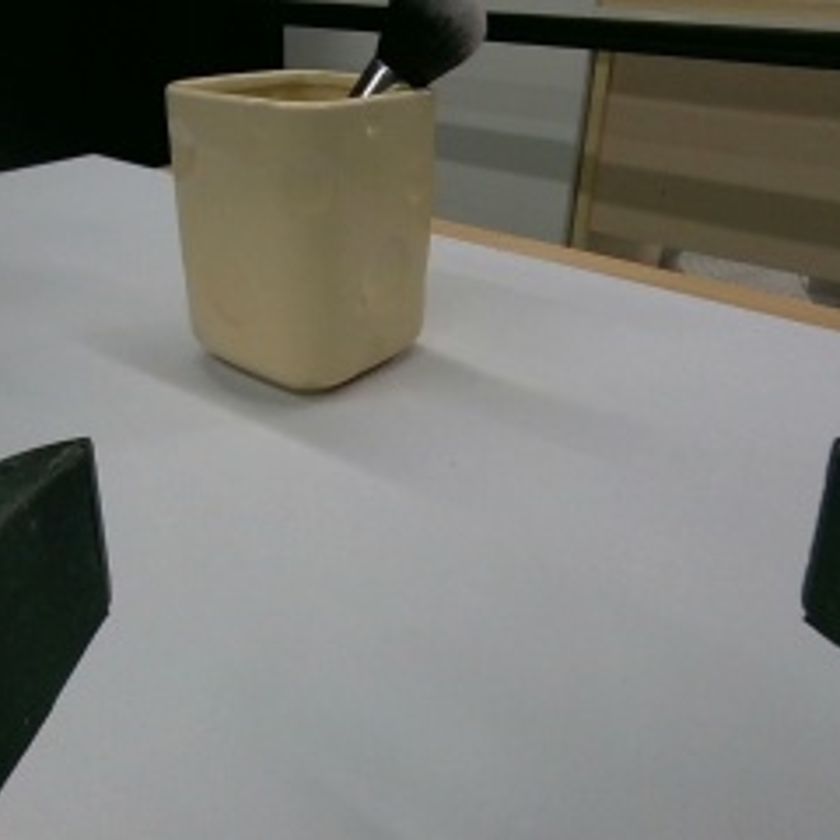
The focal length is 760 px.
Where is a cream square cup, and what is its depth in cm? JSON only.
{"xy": [302, 166], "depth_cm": 25.1}
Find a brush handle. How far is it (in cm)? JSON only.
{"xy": [376, 78], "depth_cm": 28.3}
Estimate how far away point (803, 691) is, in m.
0.184
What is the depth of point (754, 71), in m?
1.245
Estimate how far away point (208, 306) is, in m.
0.306
